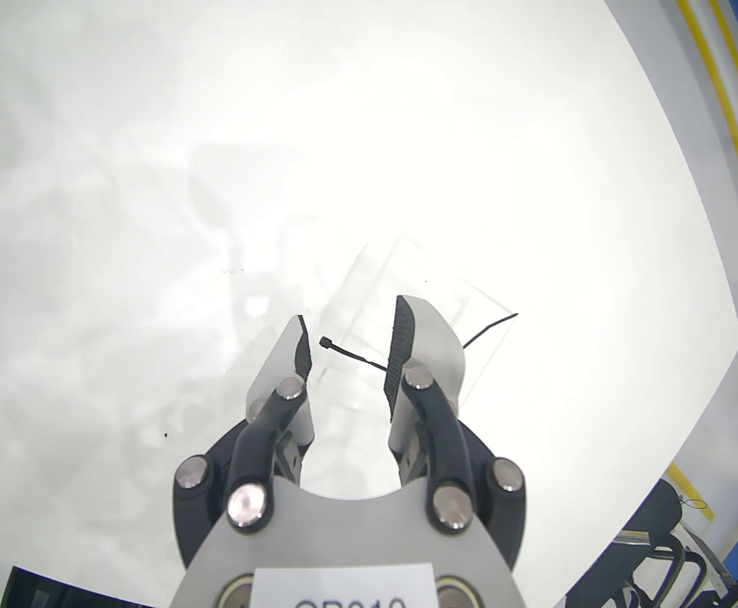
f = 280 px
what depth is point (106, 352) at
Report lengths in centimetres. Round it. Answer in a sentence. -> Point (106, 352) lies at roughly 16 centimetres from the camera.
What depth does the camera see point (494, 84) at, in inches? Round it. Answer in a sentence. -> Point (494, 84) appears at a camera distance of 7 inches.
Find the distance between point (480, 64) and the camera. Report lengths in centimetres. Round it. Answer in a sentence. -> The z-distance from the camera to point (480, 64) is 18 centimetres.
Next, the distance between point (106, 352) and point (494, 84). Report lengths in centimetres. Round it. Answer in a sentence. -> The 3D distance between point (106, 352) and point (494, 84) comes to 30 centimetres.
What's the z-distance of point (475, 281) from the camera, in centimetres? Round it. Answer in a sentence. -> From the lens, point (475, 281) is about 21 centimetres away.
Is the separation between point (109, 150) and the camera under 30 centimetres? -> Yes
